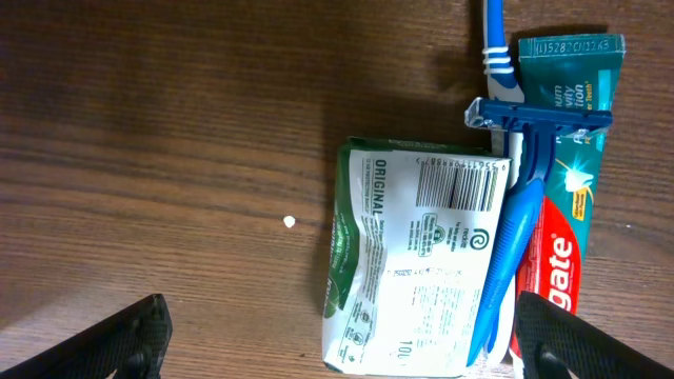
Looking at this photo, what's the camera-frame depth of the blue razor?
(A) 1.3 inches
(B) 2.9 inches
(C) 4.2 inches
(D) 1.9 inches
(C)
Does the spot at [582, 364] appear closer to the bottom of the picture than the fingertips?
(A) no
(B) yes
(B)
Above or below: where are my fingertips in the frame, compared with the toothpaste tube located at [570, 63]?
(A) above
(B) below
(B)
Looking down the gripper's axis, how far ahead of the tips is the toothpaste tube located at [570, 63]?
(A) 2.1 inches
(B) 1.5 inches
(A)
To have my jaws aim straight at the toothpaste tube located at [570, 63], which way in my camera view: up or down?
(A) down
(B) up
(B)
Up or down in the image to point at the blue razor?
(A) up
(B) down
(A)
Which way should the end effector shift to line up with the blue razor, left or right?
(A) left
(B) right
(B)
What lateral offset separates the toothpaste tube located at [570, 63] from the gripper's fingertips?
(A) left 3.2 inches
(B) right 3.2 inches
(B)
